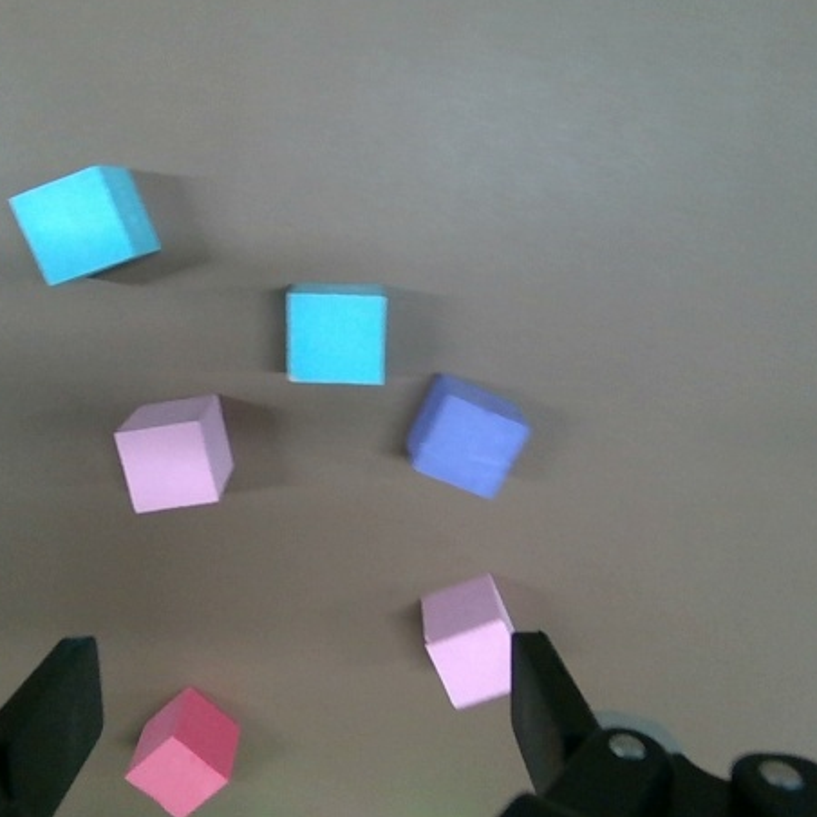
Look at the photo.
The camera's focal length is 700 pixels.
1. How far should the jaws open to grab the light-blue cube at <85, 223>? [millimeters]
78 mm.
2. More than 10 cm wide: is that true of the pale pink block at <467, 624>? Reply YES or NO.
NO.
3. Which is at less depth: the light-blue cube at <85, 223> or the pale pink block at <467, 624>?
The light-blue cube.
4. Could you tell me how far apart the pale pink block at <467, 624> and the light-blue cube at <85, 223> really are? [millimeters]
379 mm.
